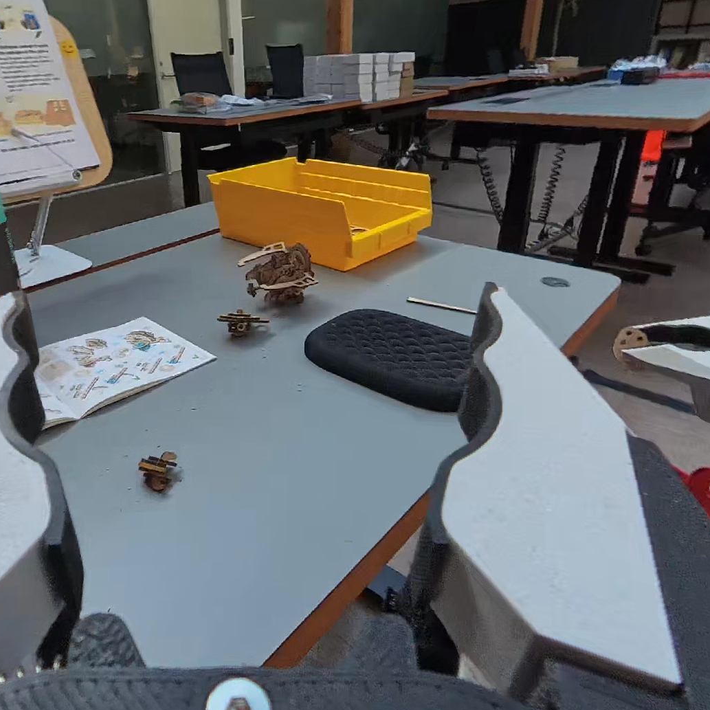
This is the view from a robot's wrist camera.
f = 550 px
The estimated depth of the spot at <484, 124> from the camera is 196.3cm.
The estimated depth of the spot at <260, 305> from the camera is 67.5cm.
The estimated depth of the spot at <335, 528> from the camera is 37.6cm.
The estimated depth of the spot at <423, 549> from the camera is 7.9cm.
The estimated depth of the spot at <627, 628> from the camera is 6.8cm.
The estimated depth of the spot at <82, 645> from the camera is 5.6cm.
